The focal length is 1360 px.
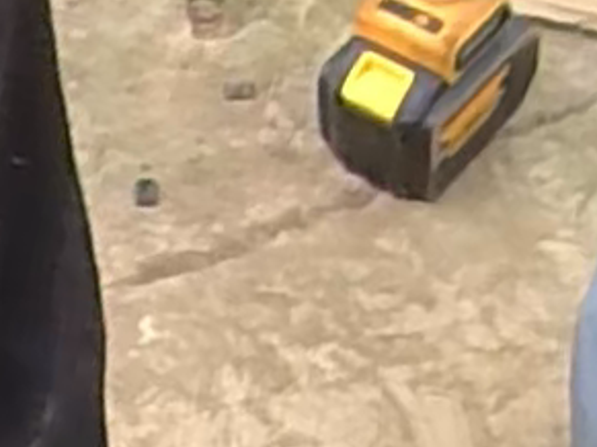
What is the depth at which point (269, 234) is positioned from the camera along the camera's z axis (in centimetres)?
74.3

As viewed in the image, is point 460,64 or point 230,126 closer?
point 460,64

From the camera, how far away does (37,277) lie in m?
0.345

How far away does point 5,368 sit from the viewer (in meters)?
0.352

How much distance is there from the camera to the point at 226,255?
28.91 inches

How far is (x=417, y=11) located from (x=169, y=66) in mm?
182

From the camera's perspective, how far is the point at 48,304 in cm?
35.2

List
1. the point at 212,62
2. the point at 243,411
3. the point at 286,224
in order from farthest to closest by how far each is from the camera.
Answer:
the point at 212,62
the point at 286,224
the point at 243,411

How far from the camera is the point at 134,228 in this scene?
29.27 inches

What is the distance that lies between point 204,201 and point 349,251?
0.087 m

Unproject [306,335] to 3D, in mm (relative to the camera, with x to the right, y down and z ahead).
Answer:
(4, 56, 701)

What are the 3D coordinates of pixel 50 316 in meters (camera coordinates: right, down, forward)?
(-0.064, 0.024, 0.354)

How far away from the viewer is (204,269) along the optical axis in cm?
72.7

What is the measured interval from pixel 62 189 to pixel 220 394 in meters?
0.350

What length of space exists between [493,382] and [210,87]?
0.841ft

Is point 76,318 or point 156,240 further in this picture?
point 156,240

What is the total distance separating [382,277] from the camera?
2.363 ft

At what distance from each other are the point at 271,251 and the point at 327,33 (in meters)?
0.175

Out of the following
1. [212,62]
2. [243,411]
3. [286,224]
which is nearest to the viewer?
[243,411]

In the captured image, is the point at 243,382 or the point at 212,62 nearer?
the point at 243,382

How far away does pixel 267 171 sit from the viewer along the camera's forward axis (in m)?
0.771

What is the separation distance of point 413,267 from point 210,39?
0.214 meters

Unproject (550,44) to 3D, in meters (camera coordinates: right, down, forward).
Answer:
(0.154, -0.109, 0.821)
